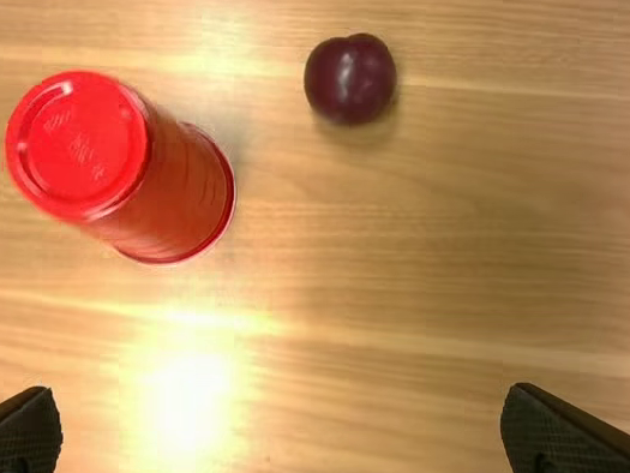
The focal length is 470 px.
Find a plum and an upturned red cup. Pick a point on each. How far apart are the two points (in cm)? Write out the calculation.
Plum: pixel (351, 78), depth: about 25.6 cm
Upturned red cup: pixel (118, 168), depth: about 19.1 cm
Offset across the image: about 12.2 cm
Depth offset = 25.6 - 19.1 = 6.5 cm
Distance = sqrt(offset across the image^2 + depth offset^2) = sqrt(12.2^2 + 6.5^2) = 13.8 cm
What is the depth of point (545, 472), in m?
0.069
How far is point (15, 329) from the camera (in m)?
0.307
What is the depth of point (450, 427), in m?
0.285
